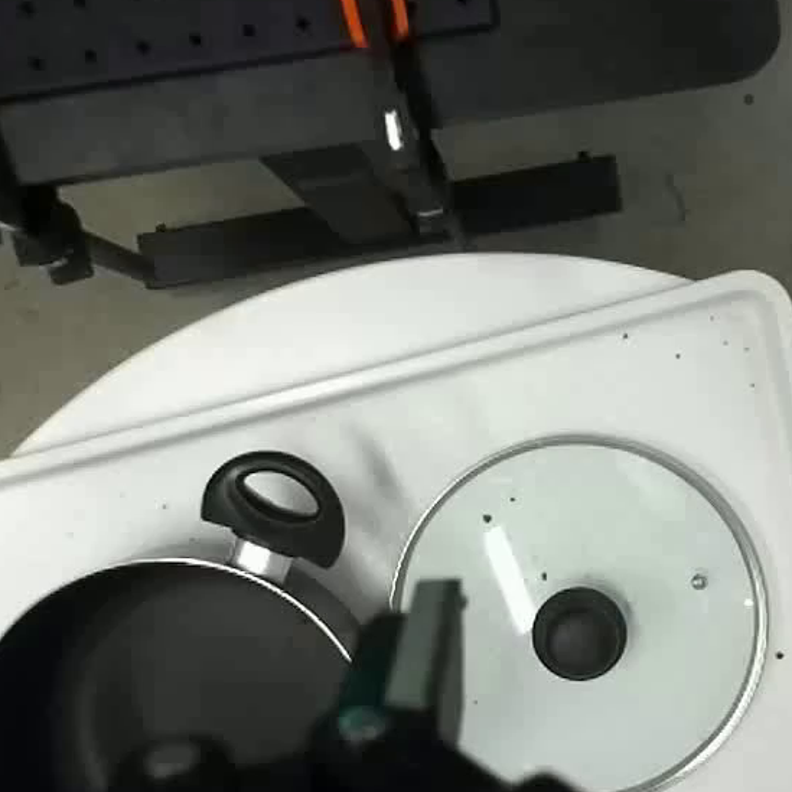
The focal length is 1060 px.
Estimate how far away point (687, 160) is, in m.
1.367
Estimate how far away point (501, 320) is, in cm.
67.7
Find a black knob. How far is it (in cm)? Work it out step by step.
Position in the image: (582, 632)
Opposite edges: (533, 634), (626, 634)
Size in the image = 626 - 533 = 93 px
Actual size ~ 5.9 cm
Distance = focal length * actual size / size in the image = 1060 * 5.9 / 93 = 67.2 cm
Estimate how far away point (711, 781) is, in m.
0.706
